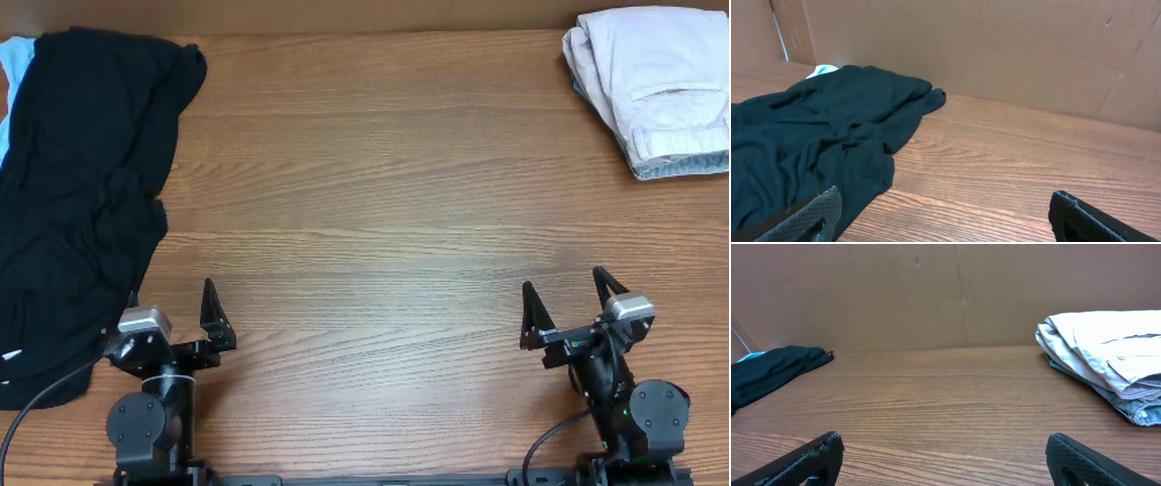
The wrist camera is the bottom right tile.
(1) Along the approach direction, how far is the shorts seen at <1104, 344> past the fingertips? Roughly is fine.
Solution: approx. 25 cm
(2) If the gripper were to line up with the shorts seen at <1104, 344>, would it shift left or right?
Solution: right
